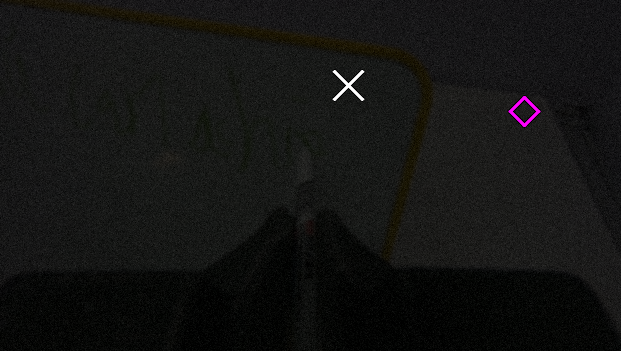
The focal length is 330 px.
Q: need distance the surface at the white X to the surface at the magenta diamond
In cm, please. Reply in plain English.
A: About 52.8cm, straight-line.
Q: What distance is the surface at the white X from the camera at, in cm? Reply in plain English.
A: It's 16.7cm away.
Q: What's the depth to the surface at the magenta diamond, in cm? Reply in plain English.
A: 55.7cm from the camera.
